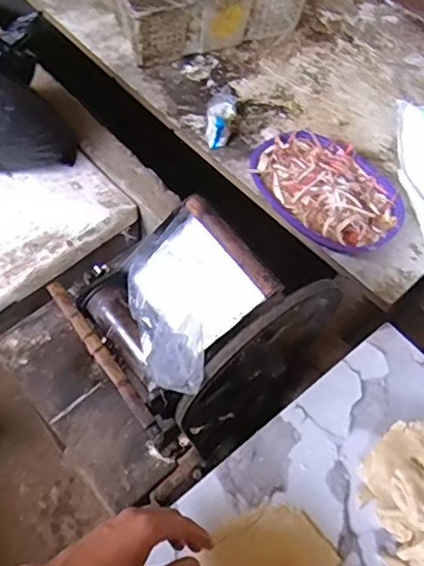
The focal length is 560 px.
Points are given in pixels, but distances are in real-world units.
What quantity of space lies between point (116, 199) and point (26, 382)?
0.411m

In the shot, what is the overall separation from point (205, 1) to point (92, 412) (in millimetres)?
881

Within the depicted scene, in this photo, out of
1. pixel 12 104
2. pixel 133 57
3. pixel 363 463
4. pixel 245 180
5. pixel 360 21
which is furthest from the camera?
pixel 360 21

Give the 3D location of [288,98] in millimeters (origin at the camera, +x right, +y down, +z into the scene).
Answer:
(177, -426, 1277)

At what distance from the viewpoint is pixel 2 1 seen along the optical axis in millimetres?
1412

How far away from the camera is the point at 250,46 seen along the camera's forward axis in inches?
53.50

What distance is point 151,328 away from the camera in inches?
26.97

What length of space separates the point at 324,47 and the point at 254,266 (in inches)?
36.89

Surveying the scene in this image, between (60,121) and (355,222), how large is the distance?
0.626 metres

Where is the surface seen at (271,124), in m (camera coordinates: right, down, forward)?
(0.131, -0.350, 1.226)

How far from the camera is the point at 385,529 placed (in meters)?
0.622

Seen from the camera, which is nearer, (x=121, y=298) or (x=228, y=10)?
(x=121, y=298)

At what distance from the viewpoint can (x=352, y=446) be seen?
0.672 m

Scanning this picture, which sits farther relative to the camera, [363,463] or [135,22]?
[135,22]

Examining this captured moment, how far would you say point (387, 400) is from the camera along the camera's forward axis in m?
0.703

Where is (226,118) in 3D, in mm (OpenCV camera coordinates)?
(32, -353, 1185)

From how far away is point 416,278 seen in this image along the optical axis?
3.429ft

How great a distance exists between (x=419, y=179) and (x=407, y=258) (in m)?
0.152

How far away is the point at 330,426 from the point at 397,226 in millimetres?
481

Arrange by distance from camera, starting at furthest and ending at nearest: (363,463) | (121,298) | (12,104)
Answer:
(12,104)
(121,298)
(363,463)

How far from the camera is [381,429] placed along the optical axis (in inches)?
26.95

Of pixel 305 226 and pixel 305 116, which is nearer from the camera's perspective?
pixel 305 226

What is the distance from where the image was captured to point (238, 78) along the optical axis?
50.71 inches
